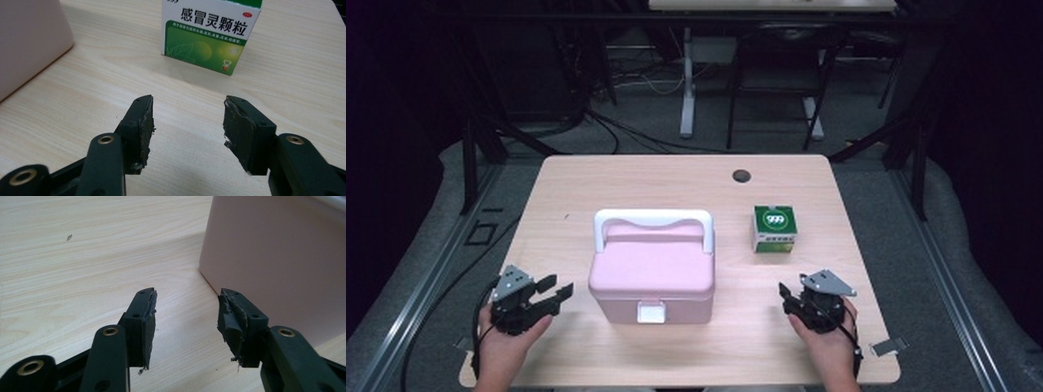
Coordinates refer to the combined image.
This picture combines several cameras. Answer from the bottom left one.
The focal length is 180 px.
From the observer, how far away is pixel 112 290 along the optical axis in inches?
8.14

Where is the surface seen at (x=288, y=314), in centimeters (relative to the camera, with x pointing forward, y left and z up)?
(13.8, -9.1, -1.6)

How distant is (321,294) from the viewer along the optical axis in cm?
11.9

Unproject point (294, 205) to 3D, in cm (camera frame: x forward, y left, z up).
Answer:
(11.4, -7.9, 5.7)

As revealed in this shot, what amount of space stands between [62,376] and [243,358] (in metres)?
0.072

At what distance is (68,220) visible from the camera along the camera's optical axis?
290 mm

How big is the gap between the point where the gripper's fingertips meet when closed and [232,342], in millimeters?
39

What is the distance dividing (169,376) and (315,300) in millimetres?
126

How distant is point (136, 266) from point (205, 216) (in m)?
0.185

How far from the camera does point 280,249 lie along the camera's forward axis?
131mm

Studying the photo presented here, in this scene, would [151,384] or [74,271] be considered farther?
[74,271]

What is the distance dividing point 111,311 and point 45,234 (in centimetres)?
18.2

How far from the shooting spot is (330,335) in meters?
0.135

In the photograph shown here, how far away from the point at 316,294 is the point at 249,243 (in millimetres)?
64

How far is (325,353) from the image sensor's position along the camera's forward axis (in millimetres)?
178

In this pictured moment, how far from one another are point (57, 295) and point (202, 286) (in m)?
0.167

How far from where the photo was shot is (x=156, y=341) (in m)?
0.171

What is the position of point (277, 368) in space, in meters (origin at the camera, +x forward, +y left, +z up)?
(0.065, -0.039, -0.028)

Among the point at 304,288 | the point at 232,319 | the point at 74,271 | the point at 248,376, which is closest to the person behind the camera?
the point at 232,319

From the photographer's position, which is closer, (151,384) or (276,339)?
(276,339)

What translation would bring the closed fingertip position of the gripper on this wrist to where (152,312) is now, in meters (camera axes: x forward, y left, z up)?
(-0.027, 0.020, -0.001)

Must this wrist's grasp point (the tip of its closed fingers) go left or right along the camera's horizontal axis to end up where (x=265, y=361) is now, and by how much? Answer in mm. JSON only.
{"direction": "right", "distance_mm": 28}

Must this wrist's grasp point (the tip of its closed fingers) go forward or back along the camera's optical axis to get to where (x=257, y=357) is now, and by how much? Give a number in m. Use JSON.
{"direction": "back", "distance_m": 0.036}

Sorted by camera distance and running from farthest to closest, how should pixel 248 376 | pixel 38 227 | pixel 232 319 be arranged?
pixel 38 227
pixel 248 376
pixel 232 319

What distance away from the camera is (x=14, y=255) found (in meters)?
0.230

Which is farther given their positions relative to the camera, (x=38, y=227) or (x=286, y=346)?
(x=38, y=227)

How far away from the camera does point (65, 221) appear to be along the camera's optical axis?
0.288 metres
